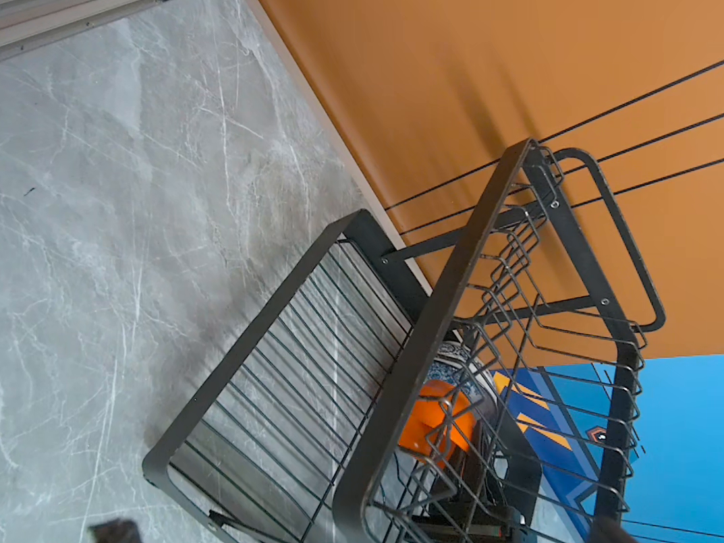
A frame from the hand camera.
Identify whichever of point column 586, row 527 and point column 355, row 361 lies farther from the camera.
=> Point column 586, row 527.
How far back from the lens is point column 569, row 427 in inches?
=> 25.8 in.
depth from camera for point column 239, row 144
Use inches.
=> 17.7 in.
Please compare point column 210, row 285 and point column 7, row 300 and say which is nearer to the camera.
=> Point column 7, row 300.
How far is point column 7, row 300 away from point column 210, row 285 in inches?
=> 5.6 in.
